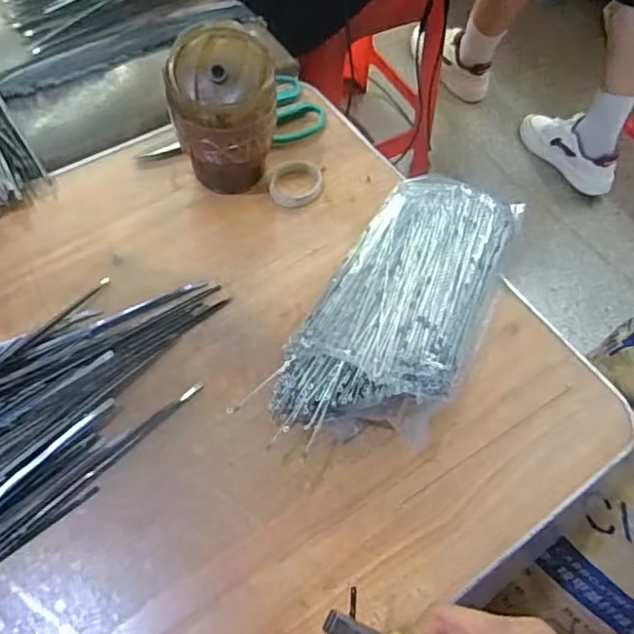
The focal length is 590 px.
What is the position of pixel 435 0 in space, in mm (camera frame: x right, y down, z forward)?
(207, -553, 1024)

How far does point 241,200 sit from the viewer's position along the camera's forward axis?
1.729ft

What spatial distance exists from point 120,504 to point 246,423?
9.8 centimetres

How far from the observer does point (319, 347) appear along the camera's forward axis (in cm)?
41.5

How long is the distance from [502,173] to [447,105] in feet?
0.738

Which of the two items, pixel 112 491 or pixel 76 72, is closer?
pixel 112 491

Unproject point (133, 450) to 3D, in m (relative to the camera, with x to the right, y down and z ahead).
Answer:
(-0.127, 0.092, 0.405)

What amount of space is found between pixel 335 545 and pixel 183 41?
0.391m

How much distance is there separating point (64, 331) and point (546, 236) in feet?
3.972

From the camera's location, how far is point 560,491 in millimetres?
414

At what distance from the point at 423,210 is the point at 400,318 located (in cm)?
11.0

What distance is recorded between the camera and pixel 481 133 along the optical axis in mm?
1480

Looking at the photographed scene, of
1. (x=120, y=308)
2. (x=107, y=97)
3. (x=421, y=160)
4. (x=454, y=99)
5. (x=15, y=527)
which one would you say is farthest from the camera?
(x=454, y=99)

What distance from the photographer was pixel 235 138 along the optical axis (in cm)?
45.8

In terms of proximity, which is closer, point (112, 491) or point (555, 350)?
point (112, 491)

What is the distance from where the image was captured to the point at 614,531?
609 mm

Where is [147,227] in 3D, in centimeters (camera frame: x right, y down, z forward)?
(-14.5, -7.7, 50.4)

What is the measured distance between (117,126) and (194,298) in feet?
0.672

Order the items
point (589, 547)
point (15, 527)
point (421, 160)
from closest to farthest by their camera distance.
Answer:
point (15, 527) < point (589, 547) < point (421, 160)

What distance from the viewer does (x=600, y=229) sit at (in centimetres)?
139.8

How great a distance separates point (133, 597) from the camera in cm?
36.3

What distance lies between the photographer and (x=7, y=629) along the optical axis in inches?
13.78
